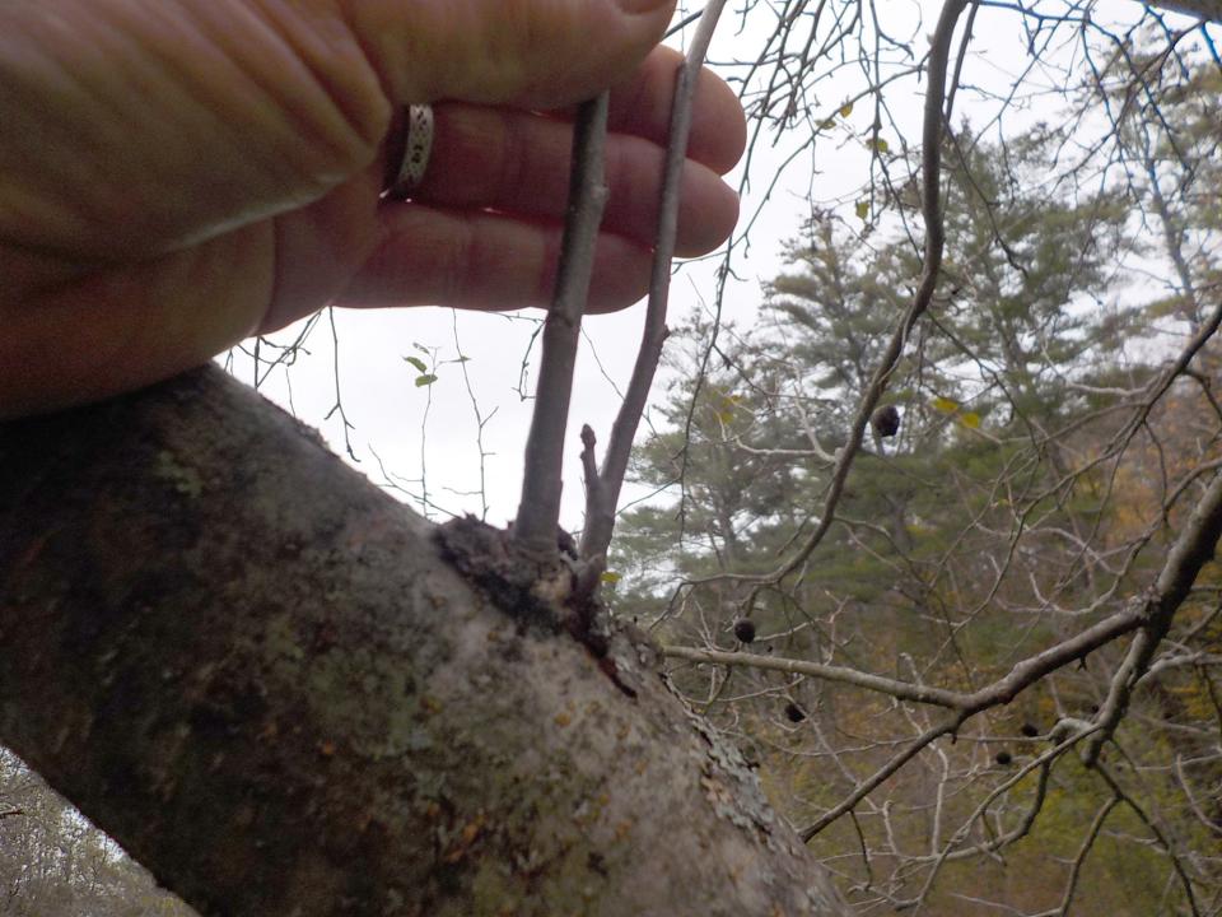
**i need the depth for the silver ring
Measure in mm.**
235 mm

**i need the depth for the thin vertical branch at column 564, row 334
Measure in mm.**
190 mm

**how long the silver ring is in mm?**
22 mm

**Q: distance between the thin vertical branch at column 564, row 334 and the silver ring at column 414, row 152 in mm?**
75 mm

